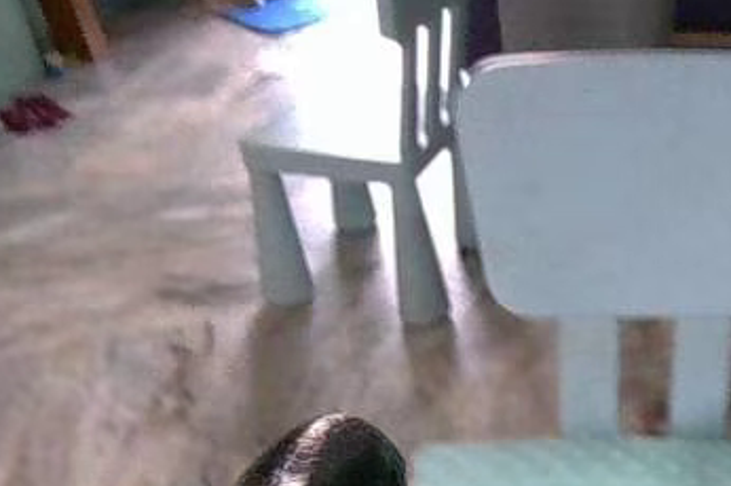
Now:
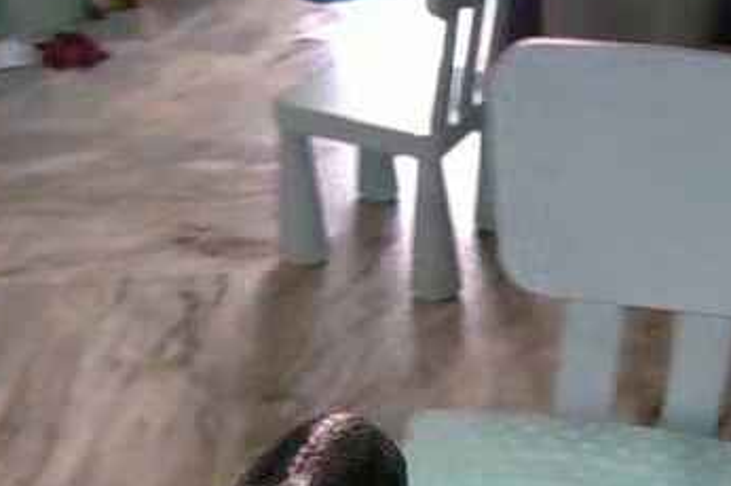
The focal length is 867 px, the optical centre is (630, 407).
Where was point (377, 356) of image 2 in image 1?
[373, 387]
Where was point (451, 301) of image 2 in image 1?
[441, 322]
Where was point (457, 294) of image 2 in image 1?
[447, 315]
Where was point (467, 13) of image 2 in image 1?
[425, 31]
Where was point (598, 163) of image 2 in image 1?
[575, 178]
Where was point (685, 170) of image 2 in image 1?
[664, 174]
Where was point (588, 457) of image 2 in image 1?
[598, 476]
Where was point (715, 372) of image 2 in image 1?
[717, 374]
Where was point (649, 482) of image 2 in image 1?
out of view
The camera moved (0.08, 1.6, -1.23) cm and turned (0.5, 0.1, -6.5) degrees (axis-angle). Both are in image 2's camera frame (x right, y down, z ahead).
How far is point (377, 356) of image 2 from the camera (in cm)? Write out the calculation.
Match in image 1: (373, 387)
Lens distortion: small
With the camera's turn undone = (373, 387) rotated by (-0.5, -0.1, 6.5) degrees = (375, 365)
Disparity in y = 365 - 356 = 9 px, too small to triangulate
Depth by eye ≈ 127.9 cm
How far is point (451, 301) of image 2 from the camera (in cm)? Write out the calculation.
Match in image 1: (441, 322)
Lens distortion: small
With the camera's turn undone = (441, 322) rotated by (-0.5, -0.1, 6.5) degrees = (450, 309)
Disparity in y = 309 - 301 = 8 px, too small to triangulate
Depth by eye ≈ 140.9 cm
